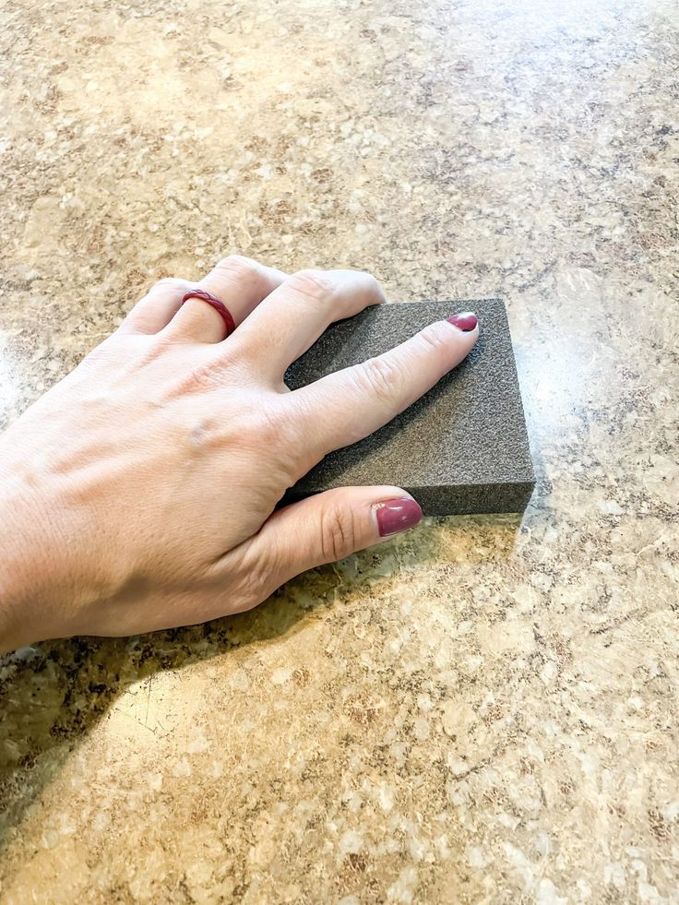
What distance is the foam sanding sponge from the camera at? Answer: 30.1 cm
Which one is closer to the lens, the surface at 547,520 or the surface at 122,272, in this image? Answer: The surface at 547,520
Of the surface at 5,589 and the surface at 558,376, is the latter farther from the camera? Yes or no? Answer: Yes
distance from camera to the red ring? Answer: 31.6 cm
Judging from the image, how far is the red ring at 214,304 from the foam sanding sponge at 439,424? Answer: 9.3 cm
